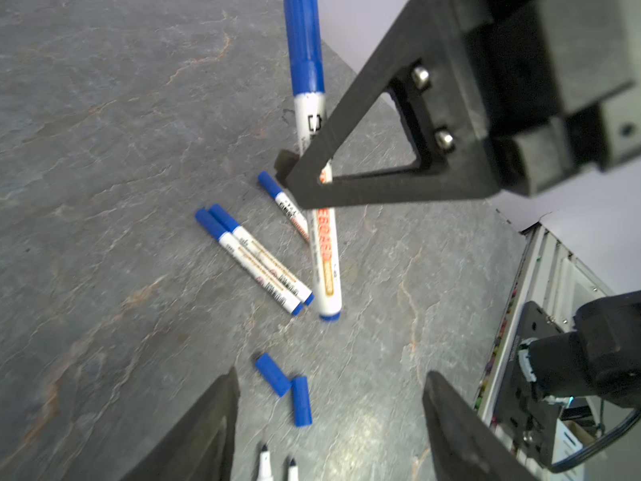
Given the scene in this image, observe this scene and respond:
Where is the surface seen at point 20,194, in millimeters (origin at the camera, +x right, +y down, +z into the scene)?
(-254, -36, 232)

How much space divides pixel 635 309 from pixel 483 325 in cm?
14.0

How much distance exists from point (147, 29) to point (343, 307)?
453 millimetres

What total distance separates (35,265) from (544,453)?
497 mm

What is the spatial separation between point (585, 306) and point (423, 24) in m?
0.34

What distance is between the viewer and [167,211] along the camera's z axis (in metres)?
0.27

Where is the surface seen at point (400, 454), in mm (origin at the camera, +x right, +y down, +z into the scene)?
(72, 179, 244)

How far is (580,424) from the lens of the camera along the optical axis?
331mm

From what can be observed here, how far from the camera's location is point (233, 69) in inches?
16.37

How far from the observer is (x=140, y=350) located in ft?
0.69

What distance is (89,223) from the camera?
24.1cm

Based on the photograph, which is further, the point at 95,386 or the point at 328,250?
the point at 95,386

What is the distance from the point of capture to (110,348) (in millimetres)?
206

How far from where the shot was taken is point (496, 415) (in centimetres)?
29.5

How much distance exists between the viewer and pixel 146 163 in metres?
0.29

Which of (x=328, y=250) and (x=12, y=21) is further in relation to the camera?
(x=12, y=21)

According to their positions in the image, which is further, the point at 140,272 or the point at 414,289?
the point at 414,289

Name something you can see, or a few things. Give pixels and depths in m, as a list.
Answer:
- capped pen (323, 249): 0.131 m
